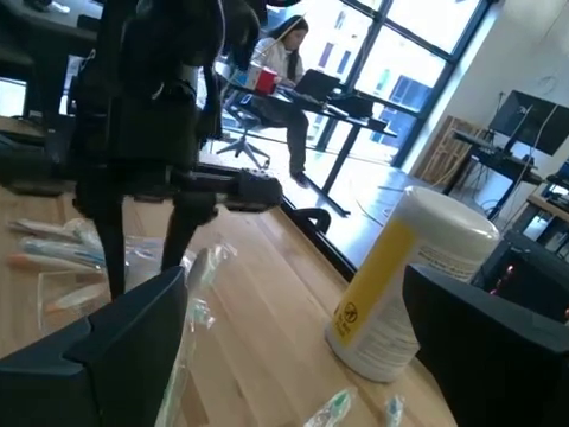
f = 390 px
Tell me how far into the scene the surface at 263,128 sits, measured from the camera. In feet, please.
11.0
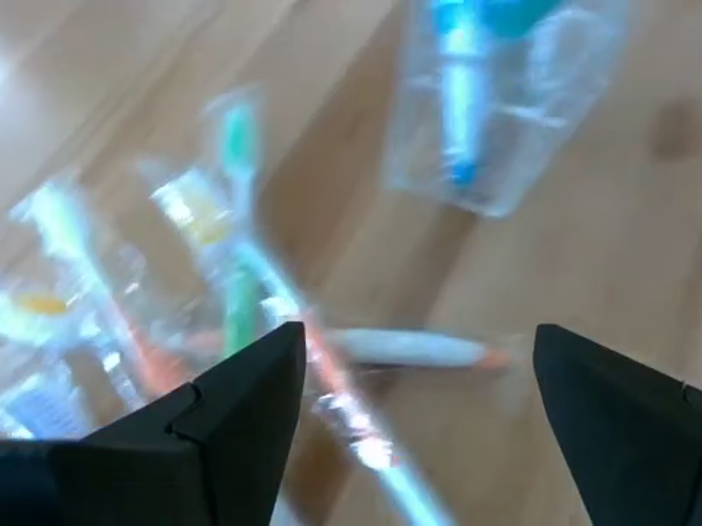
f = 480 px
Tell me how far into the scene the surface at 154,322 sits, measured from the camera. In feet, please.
0.6
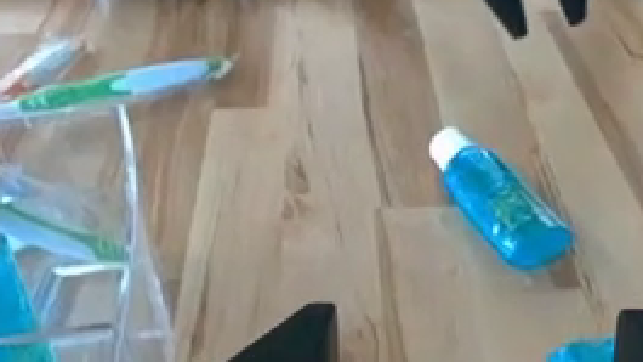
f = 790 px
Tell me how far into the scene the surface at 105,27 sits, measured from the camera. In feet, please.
1.9
